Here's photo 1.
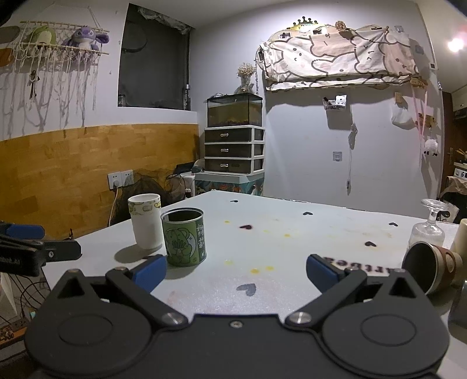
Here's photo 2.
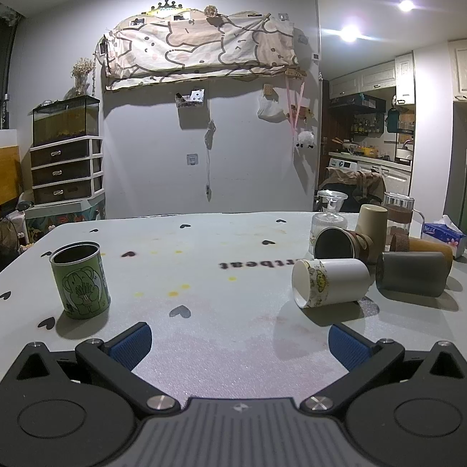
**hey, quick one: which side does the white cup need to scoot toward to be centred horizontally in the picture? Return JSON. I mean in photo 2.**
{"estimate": "left"}

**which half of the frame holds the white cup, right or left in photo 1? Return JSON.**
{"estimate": "left"}

